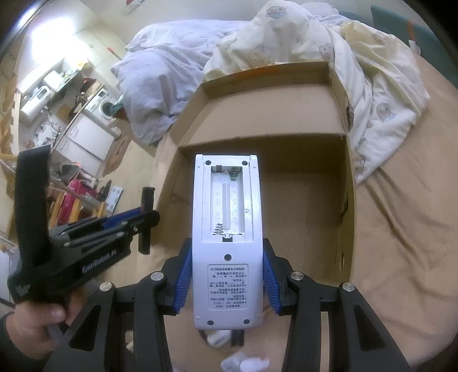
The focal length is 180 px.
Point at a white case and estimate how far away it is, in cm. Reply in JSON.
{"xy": [226, 207], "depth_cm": 10.9}
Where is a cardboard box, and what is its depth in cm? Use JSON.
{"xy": [283, 114], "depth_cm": 24.0}
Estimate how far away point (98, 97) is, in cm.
189.6
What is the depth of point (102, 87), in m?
1.928
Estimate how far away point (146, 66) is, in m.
0.403
